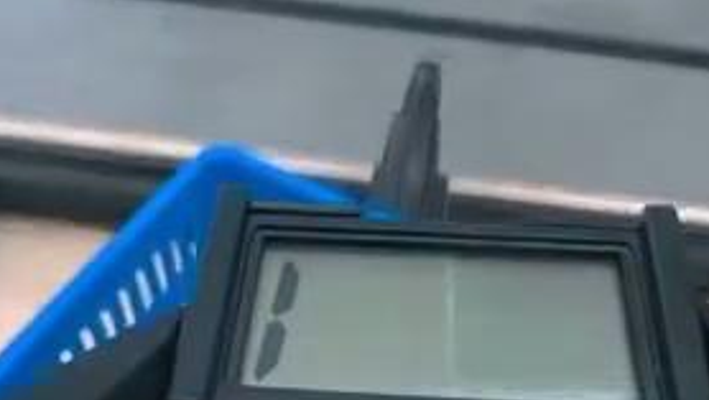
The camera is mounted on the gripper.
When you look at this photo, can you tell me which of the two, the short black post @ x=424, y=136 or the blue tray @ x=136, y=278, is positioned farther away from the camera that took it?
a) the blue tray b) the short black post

b

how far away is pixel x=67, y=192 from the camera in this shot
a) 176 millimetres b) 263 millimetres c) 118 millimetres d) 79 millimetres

b

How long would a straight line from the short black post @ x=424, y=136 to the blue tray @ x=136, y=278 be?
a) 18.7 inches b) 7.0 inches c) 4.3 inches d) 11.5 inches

c

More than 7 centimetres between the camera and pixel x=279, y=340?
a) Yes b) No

a

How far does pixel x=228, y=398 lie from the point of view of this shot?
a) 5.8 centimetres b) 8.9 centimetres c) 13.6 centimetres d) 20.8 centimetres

b

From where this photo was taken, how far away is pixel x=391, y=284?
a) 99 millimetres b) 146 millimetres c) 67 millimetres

a

